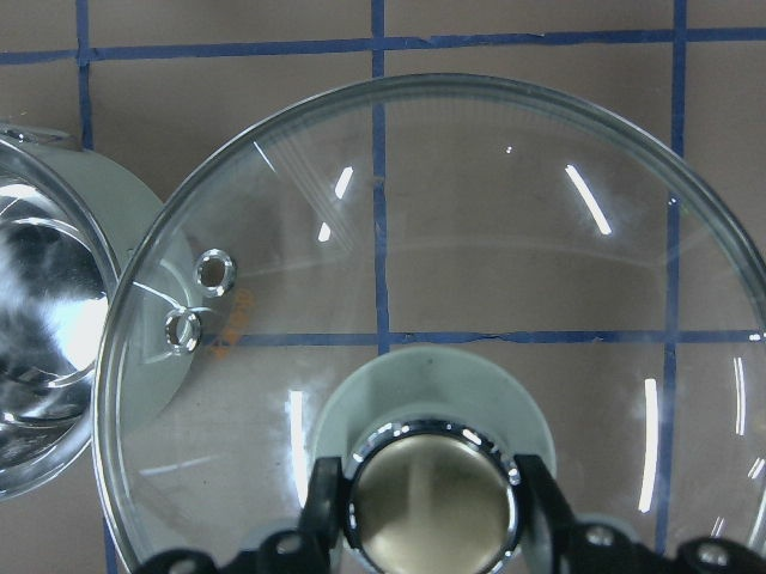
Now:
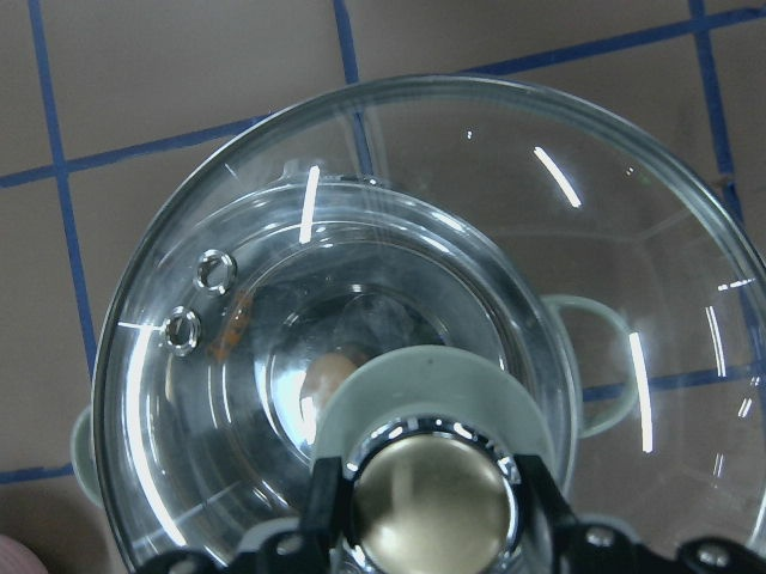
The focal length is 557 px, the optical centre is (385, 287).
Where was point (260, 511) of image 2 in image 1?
out of view
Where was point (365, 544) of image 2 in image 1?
moved
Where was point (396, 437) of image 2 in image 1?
moved
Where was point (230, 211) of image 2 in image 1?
out of view
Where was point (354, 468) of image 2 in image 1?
moved
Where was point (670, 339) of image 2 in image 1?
[310, 305]
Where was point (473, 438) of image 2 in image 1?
moved
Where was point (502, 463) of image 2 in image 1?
moved
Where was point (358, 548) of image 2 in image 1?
moved
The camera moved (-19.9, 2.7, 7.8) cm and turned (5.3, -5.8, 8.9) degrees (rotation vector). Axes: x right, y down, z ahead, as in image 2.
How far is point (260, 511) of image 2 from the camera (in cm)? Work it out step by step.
In image 1: out of view, so can't triangulate
Estimated depth ~ 24.4 cm
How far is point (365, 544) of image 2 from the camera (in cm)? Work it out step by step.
In image 1: it moved, so can't triangulate
Estimated depth ~ 13.8 cm
